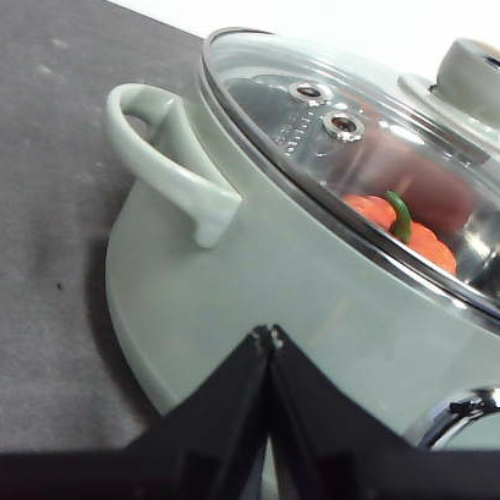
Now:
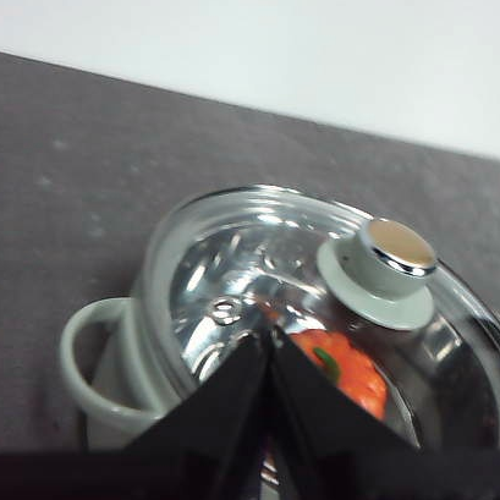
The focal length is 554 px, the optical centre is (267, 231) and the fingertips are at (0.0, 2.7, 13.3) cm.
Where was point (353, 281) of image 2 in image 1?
[450, 104]
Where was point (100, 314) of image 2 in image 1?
[146, 104]
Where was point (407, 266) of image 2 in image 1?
out of view
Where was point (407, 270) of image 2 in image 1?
out of view
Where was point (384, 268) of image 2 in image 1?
[495, 76]
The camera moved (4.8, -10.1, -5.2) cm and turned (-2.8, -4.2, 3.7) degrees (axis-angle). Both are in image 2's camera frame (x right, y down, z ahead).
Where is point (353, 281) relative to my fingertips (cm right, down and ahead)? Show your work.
Same point in image 1: (450, 104)
Lens distortion: small
Without the rotation = (450, 104) rotated by (2.8, 4.2, -3.7) degrees = (489, 58)
Disparity in y = 58 - 281 = -223 px
Pixels from centre = 58 - 231 = -173 px
Depth = (focal length * move down - pixels from centre * move ahead) / disparity = (554 * (-10.1) - (-173) * (-5.2)) / (-223) = (-5595.4 - 899.6) / (-223) = -6495 / (-223) = 29.1 cm
Right of the camera = (x - centre x) * depth / focal length = (353 - 267) * 29.1 / 554 = 4.5 cm
Down from the camera = (y - centre y) * depth / focal length = (281 - 231) * 29.1 / 554 = 2.6 cm
Offset = (right, down, depth) - fingertips = (4.5, 2.6, 29.1) - (0.0, 2.7, 13.3) = (4.5, -0.1, 15.8) cm
Would the fingertips close on that exact spot? no
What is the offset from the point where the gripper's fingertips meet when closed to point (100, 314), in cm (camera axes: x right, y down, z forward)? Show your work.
Same point in image 1: (146, 104)
Lens distortion: small
Without the rotation = (146, 104) rotated by (2.8, 4.2, -3.7) degrees = (178, 84)
Disparity in y = 84 - 314 = -230 px
Pixels from centre = 84 - 231 = -147 px
Depth = (focal length * move down - pixels from centre * move ahead) / disparity = (554 * (-10.1) - (-147) * (-5.2)) / (-230) = (-5595.4 - 764.4) / (-230) = -6359.8 / (-230) = 27.7 cm
Right of the camera = (x - centre x) * depth / focal length = (100 - 267) * 27.7 / 554 = -8.3 cm
Down from the camera = (y - centre y) * depth / focal length = (314 - 231) * 27.7 / 554 = 4.1 cm
Offset = (right, down, depth) - fingertips = (-8.3, 4.1, 27.7) - (0.0, 2.7, 13.3) = (-8.3, 1.4, 14.4) cm
Would the fingertips close on that exact spot? no
